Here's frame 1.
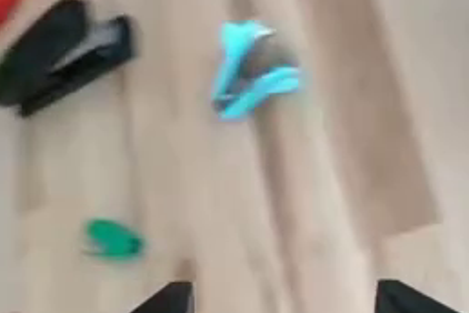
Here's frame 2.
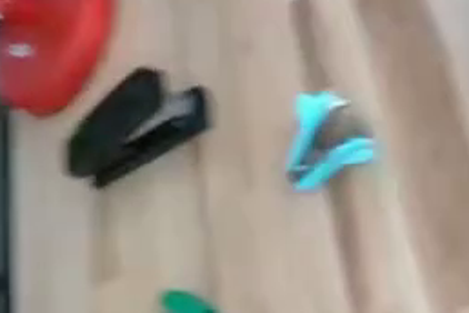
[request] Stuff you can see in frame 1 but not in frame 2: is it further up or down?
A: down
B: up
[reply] A: down
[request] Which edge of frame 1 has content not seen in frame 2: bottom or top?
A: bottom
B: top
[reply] A: bottom
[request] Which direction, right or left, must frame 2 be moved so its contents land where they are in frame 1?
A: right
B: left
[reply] B: left
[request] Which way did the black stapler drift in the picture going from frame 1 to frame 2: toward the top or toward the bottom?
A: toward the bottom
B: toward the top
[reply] A: toward the bottom
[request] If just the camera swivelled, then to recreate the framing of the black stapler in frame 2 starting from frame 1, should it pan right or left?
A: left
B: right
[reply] A: left
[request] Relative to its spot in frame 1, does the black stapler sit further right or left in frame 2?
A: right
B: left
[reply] A: right
